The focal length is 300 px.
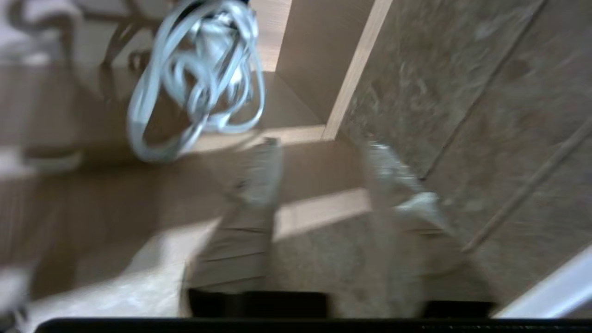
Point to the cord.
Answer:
[199, 78]

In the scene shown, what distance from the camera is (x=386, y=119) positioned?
1.118ft

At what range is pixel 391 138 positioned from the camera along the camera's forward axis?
0.343m

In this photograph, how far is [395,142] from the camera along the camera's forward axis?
340 millimetres
